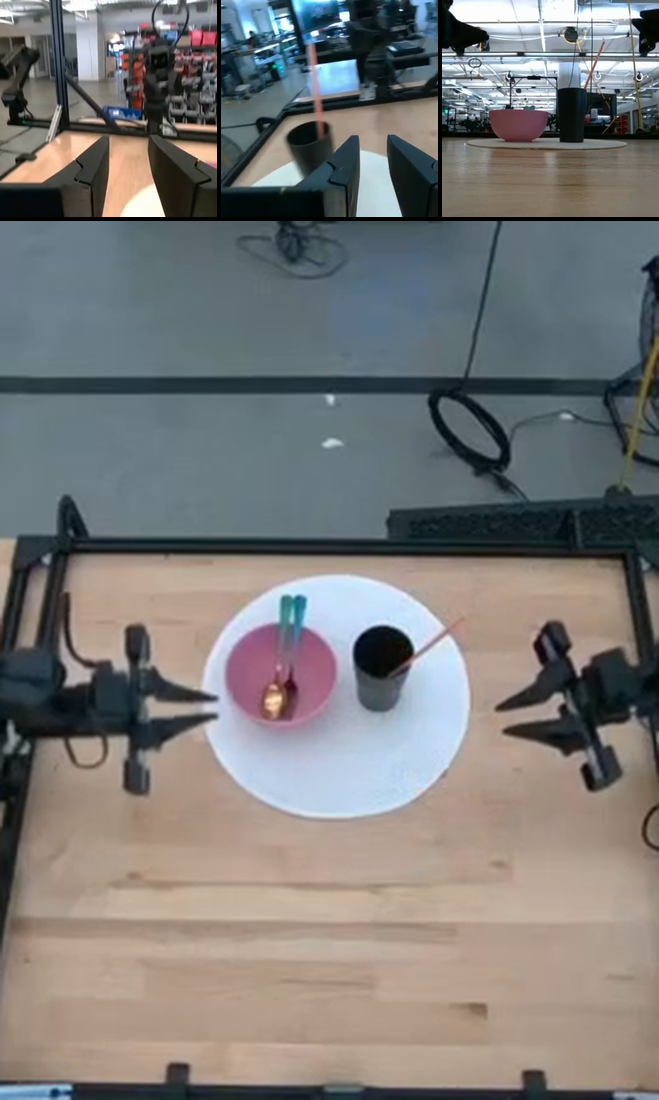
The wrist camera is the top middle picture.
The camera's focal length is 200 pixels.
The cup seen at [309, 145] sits 21.1 cm from the gripper's fingertips.
